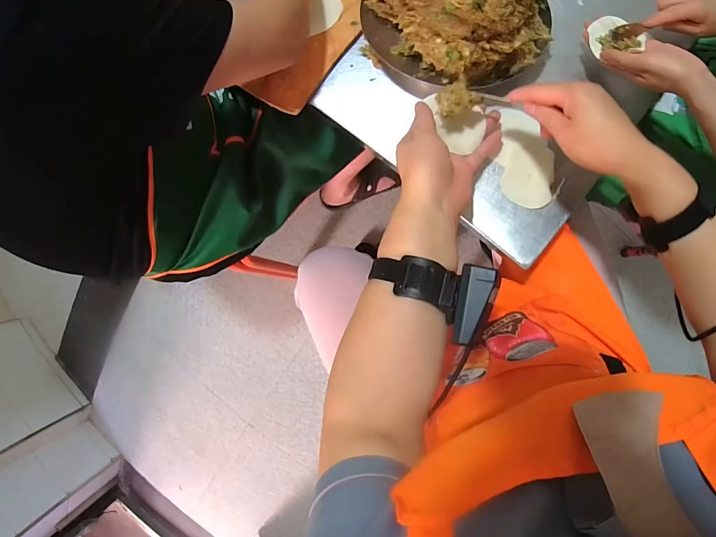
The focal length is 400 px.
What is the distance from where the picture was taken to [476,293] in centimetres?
32.7

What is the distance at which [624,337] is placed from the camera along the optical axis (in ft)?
1.466

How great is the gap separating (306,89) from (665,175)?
402 mm

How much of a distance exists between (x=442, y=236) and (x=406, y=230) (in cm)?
3.3

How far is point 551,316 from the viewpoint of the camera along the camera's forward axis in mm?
487

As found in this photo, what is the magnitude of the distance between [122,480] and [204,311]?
84.7cm

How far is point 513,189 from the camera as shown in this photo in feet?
1.421

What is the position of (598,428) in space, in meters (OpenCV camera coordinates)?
(0.144, 0.098, 0.199)

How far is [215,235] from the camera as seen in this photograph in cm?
51.0

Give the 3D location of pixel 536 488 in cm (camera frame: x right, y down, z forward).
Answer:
(10.0, 12.9, 19.2)

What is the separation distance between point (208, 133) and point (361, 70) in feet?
0.687

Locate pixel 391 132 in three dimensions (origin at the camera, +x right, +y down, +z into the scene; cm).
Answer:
(3.6, -16.4, 46.4)

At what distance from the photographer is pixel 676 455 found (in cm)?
16.7

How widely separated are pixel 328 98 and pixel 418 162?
0.187 meters

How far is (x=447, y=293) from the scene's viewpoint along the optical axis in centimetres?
34.1

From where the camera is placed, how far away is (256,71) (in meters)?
0.360

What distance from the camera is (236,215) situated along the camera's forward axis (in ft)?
1.680
